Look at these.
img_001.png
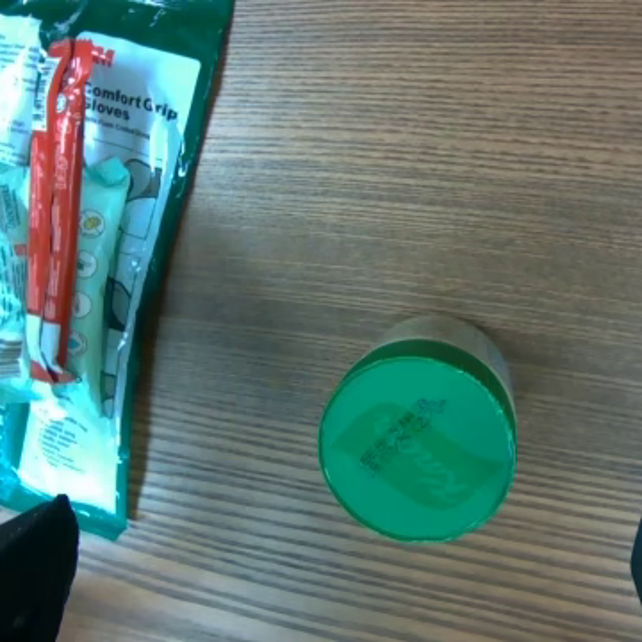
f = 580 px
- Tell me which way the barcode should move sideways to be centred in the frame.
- Right.
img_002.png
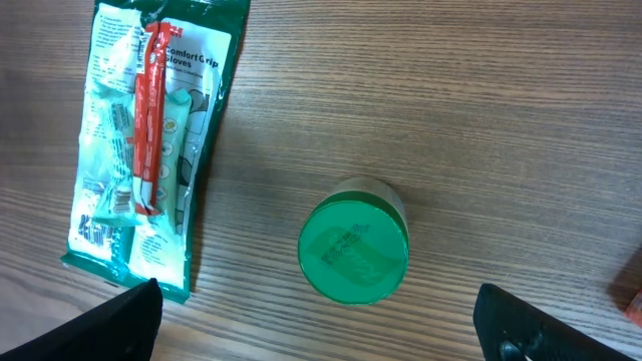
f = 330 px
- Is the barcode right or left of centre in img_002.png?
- Left.
